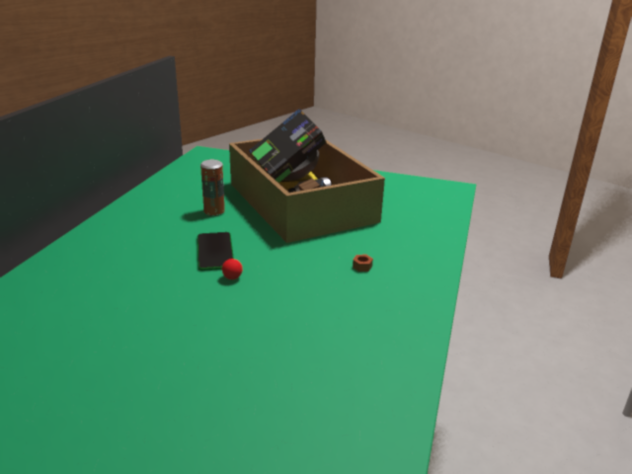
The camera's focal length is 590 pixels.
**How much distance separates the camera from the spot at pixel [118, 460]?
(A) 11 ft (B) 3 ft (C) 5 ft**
B

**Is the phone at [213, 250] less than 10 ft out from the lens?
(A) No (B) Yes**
B

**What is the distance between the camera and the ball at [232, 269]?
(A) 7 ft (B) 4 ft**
B

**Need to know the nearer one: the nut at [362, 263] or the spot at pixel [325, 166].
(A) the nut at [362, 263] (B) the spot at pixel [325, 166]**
A

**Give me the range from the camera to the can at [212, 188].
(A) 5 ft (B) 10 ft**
A

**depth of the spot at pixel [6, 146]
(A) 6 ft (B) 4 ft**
B

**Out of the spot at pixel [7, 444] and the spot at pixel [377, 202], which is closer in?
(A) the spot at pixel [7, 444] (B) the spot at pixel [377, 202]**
A

